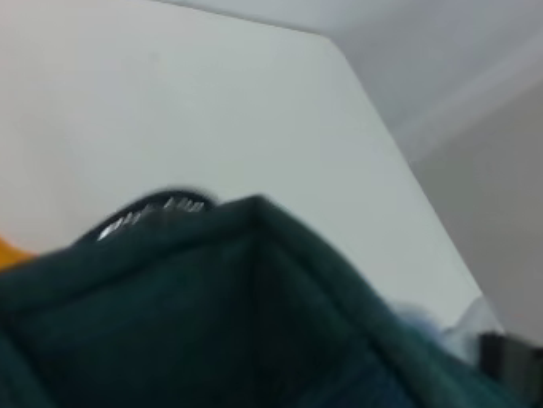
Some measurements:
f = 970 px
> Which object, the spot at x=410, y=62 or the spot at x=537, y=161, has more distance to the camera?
spot at x=537, y=161
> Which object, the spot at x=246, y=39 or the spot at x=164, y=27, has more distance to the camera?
spot at x=246, y=39
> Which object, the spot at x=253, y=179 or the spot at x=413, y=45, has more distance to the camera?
spot at x=413, y=45
